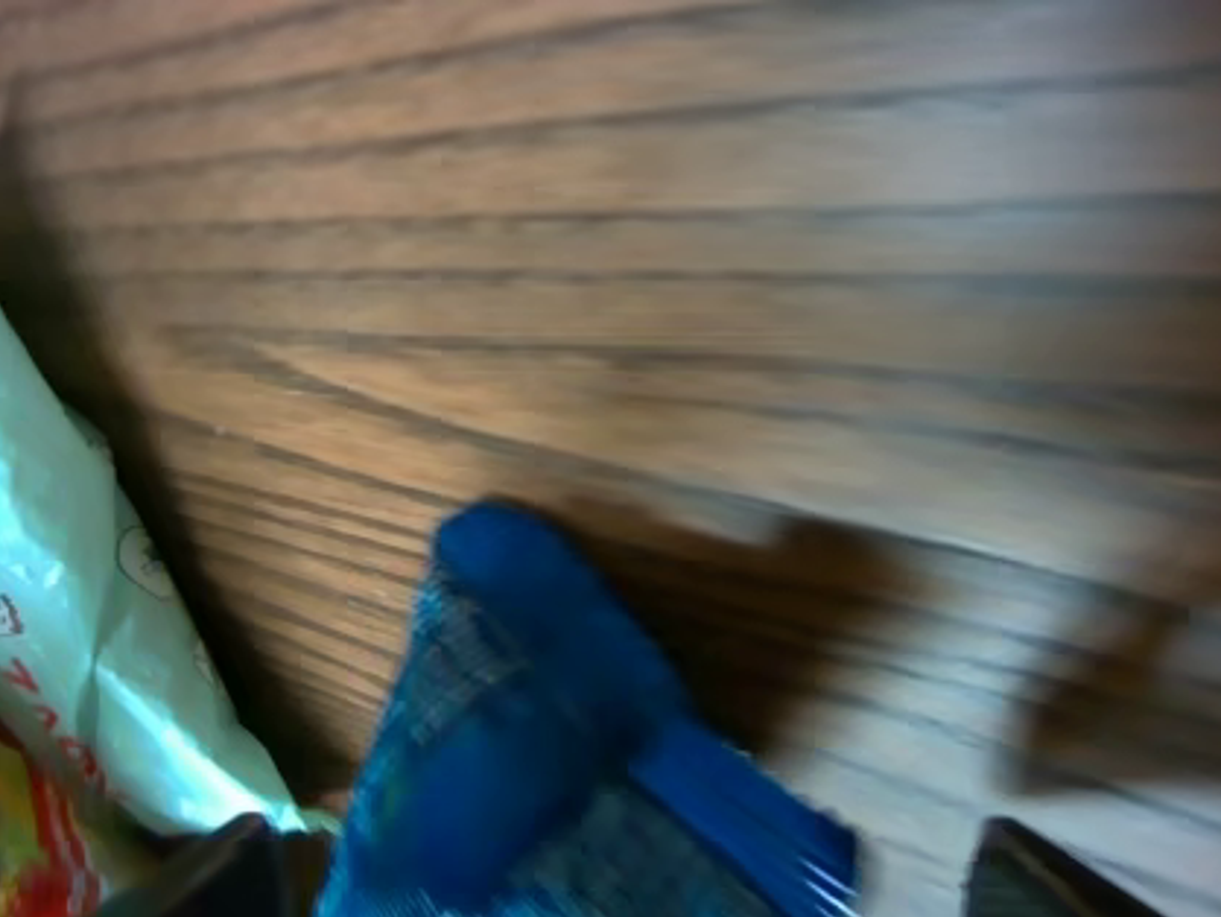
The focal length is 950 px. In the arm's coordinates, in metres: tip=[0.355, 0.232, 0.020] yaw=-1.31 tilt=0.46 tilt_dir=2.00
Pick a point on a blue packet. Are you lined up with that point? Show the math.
Blue packet: at (585, 874)
Where the gripper would land: (617, 869)
Gap right in the image ~ -0.002 m
Gap up in the image ~ 0.001 m
Image right, in the arm's axes = (cos(yaw), sin(yaw)) = (cos(-1.31), sin(-1.31)) = (0.258, -0.966)
Image up, in the arm's axes = (-sin(yaw), cos(yaw)) = (0.966, 0.258)
Move = gap right * image right + gap up * image up = -0.002 * (0.258, -0.966) + 0.001 * (0.966, 0.258) = (0.000, 0.002) m
Target = tip + move = (0.355, 0.232) + (0.000, 0.002) = (0.355, 0.234) m
Distance to move = sqrt(0.000**2 + 0.002**2) = 0.002 m
Lined up (within 0.02 m)? 0.002 < 0.02, so yes
